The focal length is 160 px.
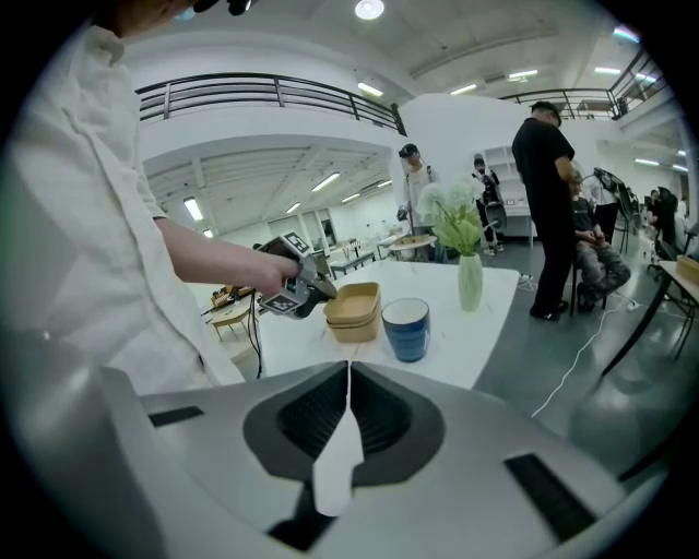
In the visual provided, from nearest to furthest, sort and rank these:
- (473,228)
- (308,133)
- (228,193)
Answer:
(473,228) → (308,133) → (228,193)

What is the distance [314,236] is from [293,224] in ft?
2.78

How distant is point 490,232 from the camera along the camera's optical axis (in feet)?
7.16

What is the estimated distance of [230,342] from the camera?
255.0 cm

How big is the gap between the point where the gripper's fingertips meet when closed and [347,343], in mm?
267

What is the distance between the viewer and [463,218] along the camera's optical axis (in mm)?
267

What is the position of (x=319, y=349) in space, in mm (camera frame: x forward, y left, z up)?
(360, 75, -160)

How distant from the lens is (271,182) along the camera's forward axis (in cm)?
328.8

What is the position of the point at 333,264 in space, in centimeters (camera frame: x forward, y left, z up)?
(255.8, 29.0, 25.0)

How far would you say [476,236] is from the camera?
0.27 meters

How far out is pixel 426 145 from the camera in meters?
2.96

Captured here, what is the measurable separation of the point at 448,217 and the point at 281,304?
0.35m

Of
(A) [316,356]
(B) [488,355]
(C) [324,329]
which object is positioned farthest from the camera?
(C) [324,329]

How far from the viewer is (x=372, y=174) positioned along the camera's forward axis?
437.2 centimetres

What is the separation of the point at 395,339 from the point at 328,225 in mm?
5267

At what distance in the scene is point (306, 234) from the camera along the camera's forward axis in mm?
5143

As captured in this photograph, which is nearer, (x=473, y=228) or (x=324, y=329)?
(x=473, y=228)

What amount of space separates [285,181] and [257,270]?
168.14 inches

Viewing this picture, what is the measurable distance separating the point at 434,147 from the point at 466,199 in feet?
13.73

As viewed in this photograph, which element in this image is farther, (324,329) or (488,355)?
(324,329)

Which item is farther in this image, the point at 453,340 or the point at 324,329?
the point at 324,329

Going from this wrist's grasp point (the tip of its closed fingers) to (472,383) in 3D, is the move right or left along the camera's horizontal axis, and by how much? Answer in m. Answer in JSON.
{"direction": "right", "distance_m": 0.180}

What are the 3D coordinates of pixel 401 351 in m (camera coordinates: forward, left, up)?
(0.252, -0.080, -0.115)

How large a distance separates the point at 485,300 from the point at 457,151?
12.985 ft

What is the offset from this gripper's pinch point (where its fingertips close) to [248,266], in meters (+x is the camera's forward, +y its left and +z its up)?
(0.124, 0.154, 0.074)

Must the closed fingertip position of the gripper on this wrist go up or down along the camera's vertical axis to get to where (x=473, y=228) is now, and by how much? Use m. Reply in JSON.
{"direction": "up", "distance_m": 0.150}

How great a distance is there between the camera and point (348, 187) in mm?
4726
